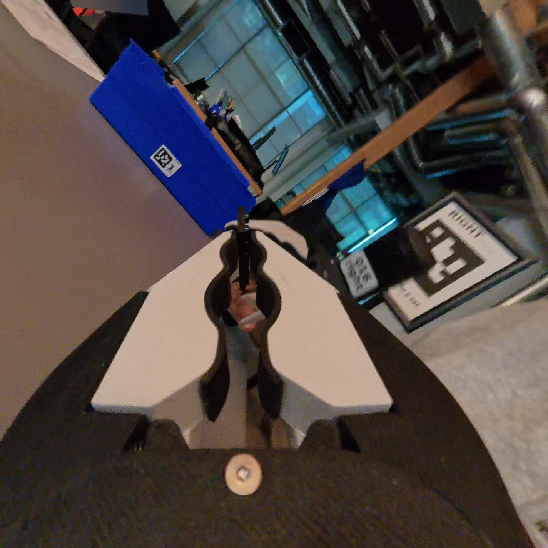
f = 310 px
The spot at pixel [65, 110] or the blue bin at [172, 141], farther from camera? Tell me briefly.
=> The blue bin at [172, 141], I'd say.
Give me the range from the camera to the spot at pixel [116, 279]. Tell me briefly.
=> Roughly 226 mm.
which one is more distant the spot at pixel [259, 327] or the spot at pixel [77, 94]
Answer in a sentence.
=> The spot at pixel [77, 94] lies farther out.
how far past the spot at pixel [77, 125] is the spot at pixel [154, 109], depth-wise
Answer in a sentence.
=> It's 94 mm deeper.
